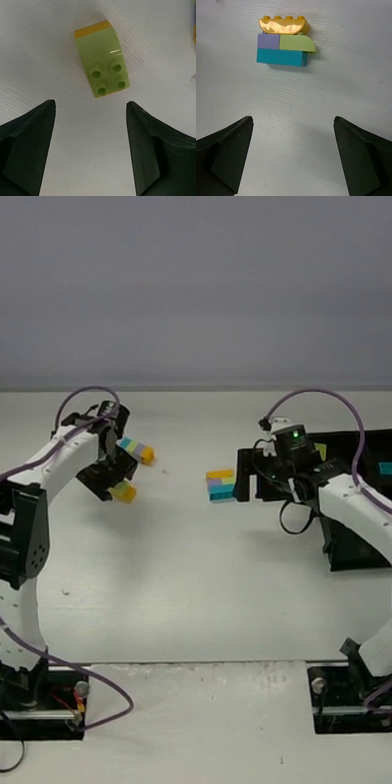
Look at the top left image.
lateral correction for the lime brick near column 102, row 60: Right by 10 millimeters
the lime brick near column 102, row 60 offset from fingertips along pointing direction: 21 millimeters
